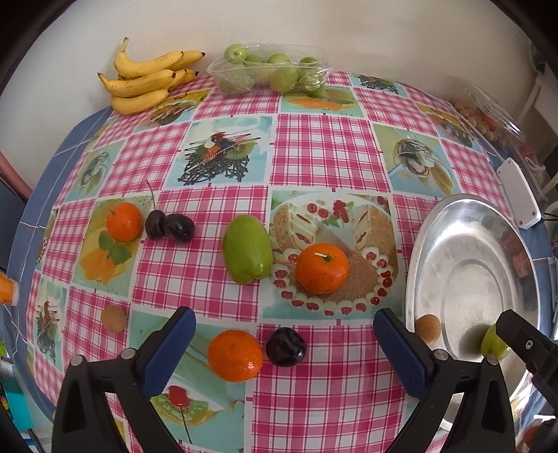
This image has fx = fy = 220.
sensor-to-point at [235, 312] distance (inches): 6.1
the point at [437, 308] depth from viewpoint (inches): 5.8
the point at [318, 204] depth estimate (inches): 7.4
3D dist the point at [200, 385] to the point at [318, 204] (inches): 7.3
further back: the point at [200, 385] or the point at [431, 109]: point at [431, 109]
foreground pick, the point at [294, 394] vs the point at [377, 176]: point at [294, 394]
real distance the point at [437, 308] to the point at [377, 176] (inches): 5.7
